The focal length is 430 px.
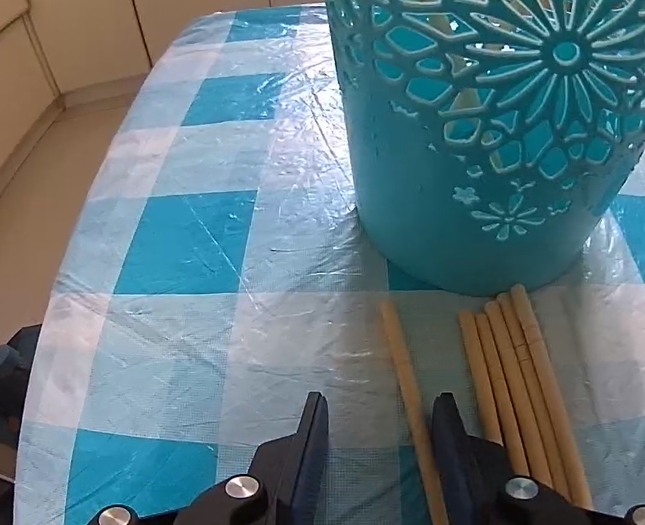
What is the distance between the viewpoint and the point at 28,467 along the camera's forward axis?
0.117 meters

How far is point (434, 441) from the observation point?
106 mm

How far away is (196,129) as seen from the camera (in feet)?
0.740

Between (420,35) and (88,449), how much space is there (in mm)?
156

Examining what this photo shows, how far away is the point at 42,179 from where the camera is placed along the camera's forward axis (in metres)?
0.972

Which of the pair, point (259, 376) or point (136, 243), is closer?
point (259, 376)

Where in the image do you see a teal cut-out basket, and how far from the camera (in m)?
(519,89), 0.078 m

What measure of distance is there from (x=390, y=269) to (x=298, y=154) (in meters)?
0.080

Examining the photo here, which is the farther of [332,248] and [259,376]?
[332,248]

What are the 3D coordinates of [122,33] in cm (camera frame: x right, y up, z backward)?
(-57.0, 63.6, -97.8)

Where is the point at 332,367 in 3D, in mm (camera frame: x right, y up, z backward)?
(3, -34, -136)

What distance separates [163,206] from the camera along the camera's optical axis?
0.191 metres

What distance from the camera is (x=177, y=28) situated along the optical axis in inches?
38.47

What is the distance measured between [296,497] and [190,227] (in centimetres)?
13.3

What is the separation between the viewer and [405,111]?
0.101 m

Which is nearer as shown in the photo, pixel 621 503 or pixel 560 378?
pixel 621 503

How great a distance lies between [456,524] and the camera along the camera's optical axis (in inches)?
2.91

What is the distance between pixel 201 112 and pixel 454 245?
0.580ft
